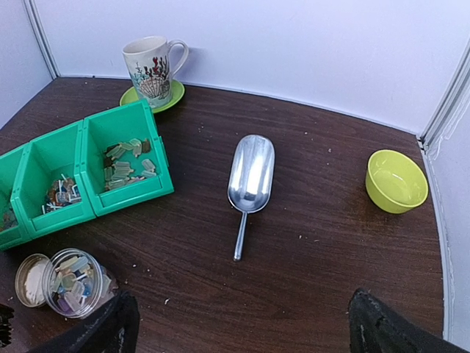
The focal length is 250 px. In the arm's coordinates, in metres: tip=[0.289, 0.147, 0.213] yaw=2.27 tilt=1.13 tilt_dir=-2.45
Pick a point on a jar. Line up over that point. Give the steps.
Jar: at (77, 284)
Going straight down, the gripper lands at: (242, 337)
Offset right in the picture ≈ -0.193 m
Offset up in the picture ≈ 0.036 m
Picture right, in the arm's axes = (cos(yaw), sin(yaw)) = (cos(2.27), sin(2.27)) = (-0.644, 0.765)
Picture up, in the arm's axes = (-sin(yaw), cos(yaw)) = (-0.765, -0.644)
Move = offset right · picture right + offset up · picture up = -0.193 · (-0.644, 0.765) + 0.036 · (-0.765, -0.644) = (0.097, -0.171) m
New position = tip + move = (0.289, 0.147) + (0.097, -0.171) = (0.386, -0.024) m
Length of the move = √(0.097² + (-0.171)²) = 0.197 m
Lined up before moving (within 0.02 m)? 0.197 ≥ 0.02, so no
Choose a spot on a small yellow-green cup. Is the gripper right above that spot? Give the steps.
Small yellow-green cup: at (397, 187)
Going straight down, the gripper lands at: (242, 337)
Offset right in the picture ≈ 0.270 m
Offset up in the picture ≈ 0.201 m
Picture right, in the arm's axes = (cos(yaw), sin(yaw)) = (cos(2.27), sin(2.27)) = (-0.644, 0.765)
Picture up, in the arm's axes = (-sin(yaw), cos(yaw)) = (-0.765, -0.644)
Move = offset right · picture right + offset up · picture up = 0.270 · (-0.644, 0.765) + 0.201 · (-0.765, -0.644) = (-0.328, 0.077) m
New position = tip + move = (0.289, 0.147) + (-0.328, 0.077) = (-0.039, 0.224) m
Length of the move = √((-0.328)² + 0.077²) = 0.337 m
Lined up (within 0.02 m)? 0.337 ≥ 0.02, so no
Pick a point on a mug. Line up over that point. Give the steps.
Mug: at (145, 55)
Going straight down, the gripper lands at: (242, 337)
Offset right in the picture ≈ -0.170 m
Offset up in the picture ≈ 0.412 m
Picture right, in the arm's axes = (cos(yaw), sin(yaw)) = (cos(2.27), sin(2.27)) = (-0.644, 0.765)
Picture up, in the arm's axes = (-sin(yaw), cos(yaw)) = (-0.765, -0.644)
Move = offset right · picture right + offset up · picture up = -0.170 · (-0.644, 0.765) + 0.412 · (-0.765, -0.644) = (-0.206, -0.395) m
New position = tip + move = (0.289, 0.147) + (-0.206, -0.395) = (0.083, -0.248) m
Length of the move = √((-0.206)² + (-0.395)²) = 0.445 m
Lined up before moving (within 0.02 m)? 0.445 ≥ 0.02, so no
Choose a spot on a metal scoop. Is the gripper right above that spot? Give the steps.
Metal scoop: at (250, 182)
Going straight down, the gripper lands at: (242, 337)
Offset right in the picture ≈ 0.015 m
Offset up in the picture ≈ 0.191 m
Picture right, in the arm's axes = (cos(yaw), sin(yaw)) = (cos(2.27), sin(2.27)) = (-0.644, 0.765)
Picture up, in the arm's axes = (-sin(yaw), cos(yaw)) = (-0.765, -0.644)
Move = offset right · picture right + offset up · picture up = 0.015 · (-0.644, 0.765) + 0.191 · (-0.765, -0.644) = (-0.156, -0.112) m
New position = tip + move = (0.289, 0.147) + (-0.156, -0.112) = (0.133, 0.035) m
Length of the move = √((-0.156)² + (-0.112)²) = 0.192 m
Lined up (within 0.02 m)? 0.192 ≥ 0.02, so no
